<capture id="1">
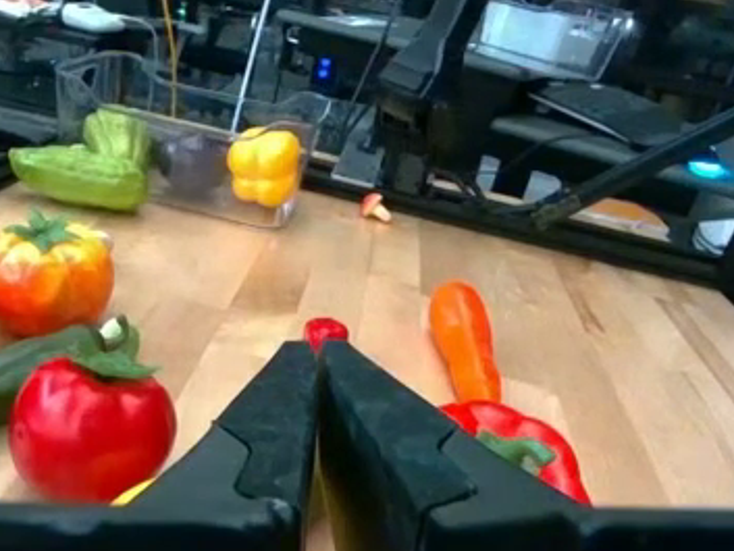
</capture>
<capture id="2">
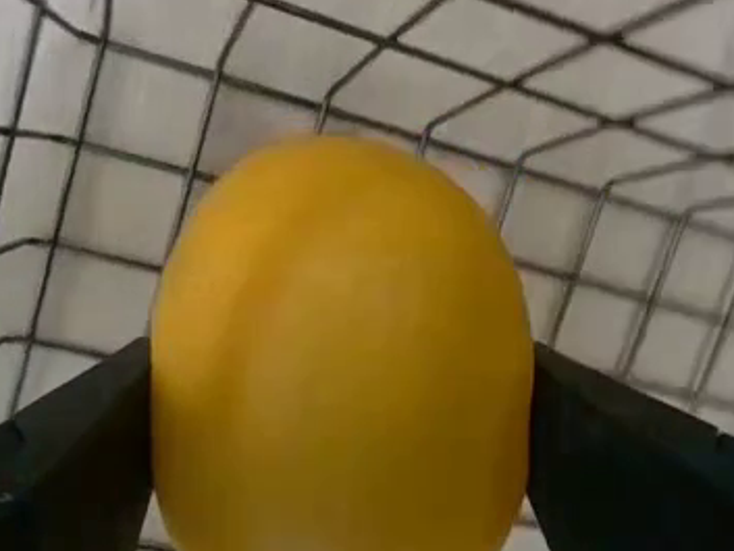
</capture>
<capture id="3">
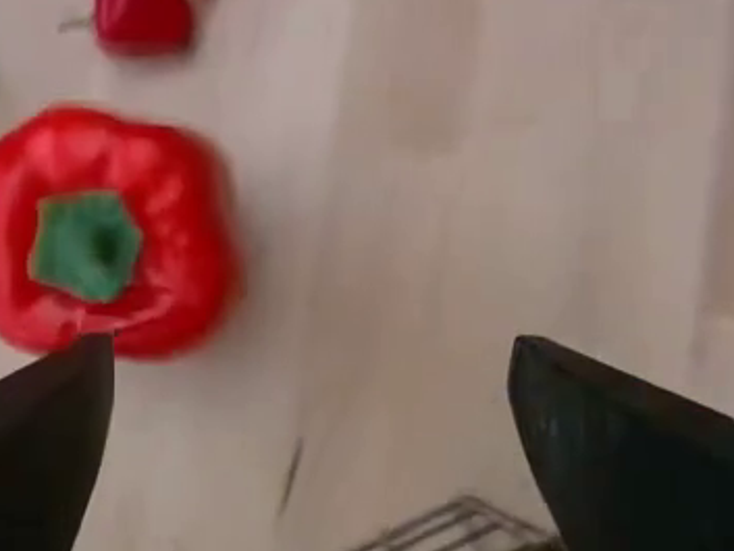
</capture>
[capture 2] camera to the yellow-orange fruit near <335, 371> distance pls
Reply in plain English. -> I'd say 8.3cm.
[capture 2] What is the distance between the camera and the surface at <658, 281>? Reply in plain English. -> Somewhere near 23.2cm.
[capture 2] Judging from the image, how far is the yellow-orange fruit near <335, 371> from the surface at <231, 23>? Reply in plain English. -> About 11.4cm.
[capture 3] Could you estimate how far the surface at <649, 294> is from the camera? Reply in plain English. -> Estimated at 26.7cm.
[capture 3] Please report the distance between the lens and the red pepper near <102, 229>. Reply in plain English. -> Around 16.5cm.
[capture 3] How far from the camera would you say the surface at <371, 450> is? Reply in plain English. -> 24.9cm from the camera.
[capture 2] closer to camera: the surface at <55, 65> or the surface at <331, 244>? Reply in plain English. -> The surface at <331, 244> is the nearer one.
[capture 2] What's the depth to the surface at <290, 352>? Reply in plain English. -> The camera is 8.3cm from the surface at <290, 352>.
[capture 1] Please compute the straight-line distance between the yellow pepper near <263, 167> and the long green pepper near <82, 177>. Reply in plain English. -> Somewhere around 16.2cm.
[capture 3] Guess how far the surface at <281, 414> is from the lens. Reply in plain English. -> 24.4cm, roughly.
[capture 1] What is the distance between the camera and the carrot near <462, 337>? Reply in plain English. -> Roughly 47.2cm.
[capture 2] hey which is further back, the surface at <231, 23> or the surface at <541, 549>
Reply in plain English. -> The surface at <231, 23> is the farther one.
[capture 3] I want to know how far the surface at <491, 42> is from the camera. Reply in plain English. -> I'd estimate 26.2cm.
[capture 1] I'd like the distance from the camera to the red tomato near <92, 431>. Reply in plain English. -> Somewhere near 26.5cm.
